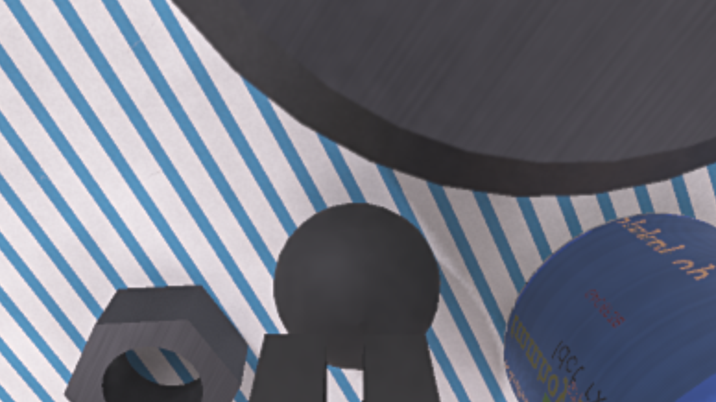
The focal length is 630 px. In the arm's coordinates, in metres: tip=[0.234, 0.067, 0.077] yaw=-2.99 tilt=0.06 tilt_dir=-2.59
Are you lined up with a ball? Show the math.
Ball: pixel (357, 279)
Spot straight below the gripper: (342, 339)
Offset right in the picture ≈ 0.003 m
Offset up in the picture ≈ 0.013 m
Picture right, in the arm's axes = (cos(yaw), sin(yaw)) = (cos(-2.99), sin(-2.99)) = (-0.989, -0.151)
Picture up, in the arm's axes = (-sin(yaw), cos(yaw)) = (0.151, -0.989)
Move = offset right · picture right + offset up · picture up = 0.003 · (-0.989, -0.151) + 0.013 · (0.151, -0.989) = (-0.001, -0.013) m
Target = tip + move = (0.234, 0.067) + (-0.001, -0.013) = (0.233, 0.054) m
Length of the move = √((-0.001)² + (-0.013)²) = 0.013 m
Lined up (within 0.02 m)? 0.013 < 0.02, so yes
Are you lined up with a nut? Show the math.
Nut: pixel (144, 401)
Spot straight below the gripper: (342, 339)
Offset right in the picture ≈ -0.052 m
Offset up in the picture ≈ -0.036 m
Picture right, in the arm's axes = (cos(yaw), sin(yaw)) = (cos(-2.99), sin(-2.99)) = (-0.989, -0.151)
Picture up, in the arm's axes = (-sin(yaw), cos(yaw)) = (0.151, -0.989)
Move = offset right · picture right + offset up · picture up = -0.052 · (-0.989, -0.151) + (-0.036) · (0.151, -0.989) = (0.046, 0.043) m
Target = tip + move = (0.234, 0.067) + (0.046, 0.043) = (0.280, 0.110) m
Length of the move = √(0.046² + 0.043²) = 0.063 m
Lined up (within 0.02 m)? 0.063 ≥ 0.02, so no
